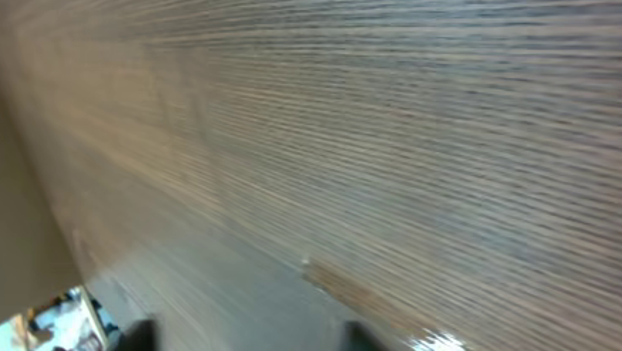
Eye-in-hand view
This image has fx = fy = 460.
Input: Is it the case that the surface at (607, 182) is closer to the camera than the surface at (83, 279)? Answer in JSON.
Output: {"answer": true}
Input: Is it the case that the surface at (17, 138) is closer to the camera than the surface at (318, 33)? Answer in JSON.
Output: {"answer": false}
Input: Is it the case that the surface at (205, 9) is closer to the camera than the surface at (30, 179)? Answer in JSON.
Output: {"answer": true}
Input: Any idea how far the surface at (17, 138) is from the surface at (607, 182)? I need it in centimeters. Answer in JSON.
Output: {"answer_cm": 78.6}
